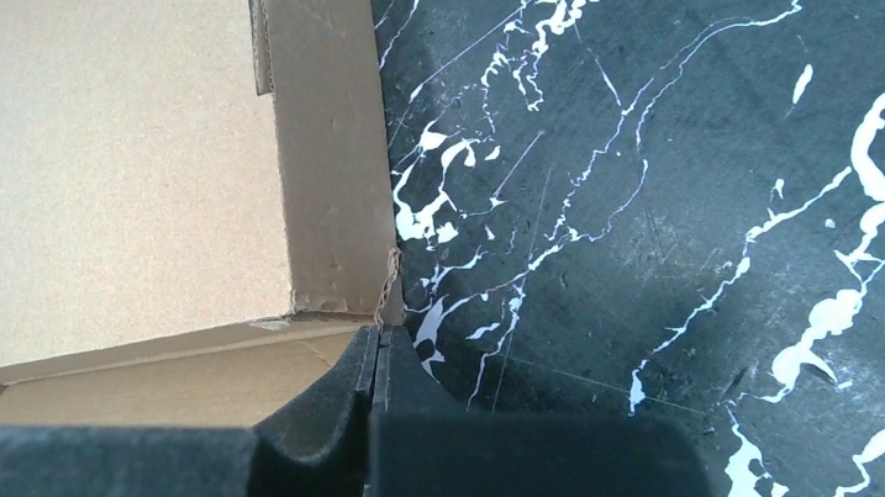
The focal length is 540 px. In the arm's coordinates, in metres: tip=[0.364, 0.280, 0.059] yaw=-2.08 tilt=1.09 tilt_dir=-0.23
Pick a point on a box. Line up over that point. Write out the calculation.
Box: at (140, 241)
Where the gripper would land: (438, 339)
Offset right in the picture: about -0.069 m
Offset up in the picture: about 0.030 m
Picture right, in the arm's axes = (cos(yaw), sin(yaw)) = (cos(-2.08), sin(-2.08)) = (-0.487, -0.873)
Picture up, in the arm's axes = (-sin(yaw), cos(yaw)) = (0.873, -0.487)
Move = offset right * picture right + offset up * picture up = -0.069 * (-0.487, -0.873) + 0.030 * (0.873, -0.487) = (0.060, 0.046) m
Goal = tip + move = (0.364, 0.280) + (0.060, 0.046) = (0.424, 0.326) m
Distance to move = sqrt(0.060^2 + 0.046^2) = 0.076 m
Already lined up (within 0.02 m)? 0.076 >= 0.02, so no
